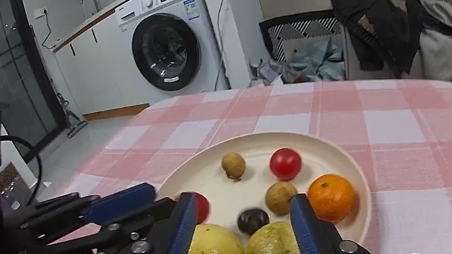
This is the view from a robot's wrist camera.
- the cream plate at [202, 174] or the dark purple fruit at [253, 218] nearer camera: the dark purple fruit
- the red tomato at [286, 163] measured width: 0.03 meters
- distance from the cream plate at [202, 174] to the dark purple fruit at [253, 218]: 0.10 meters
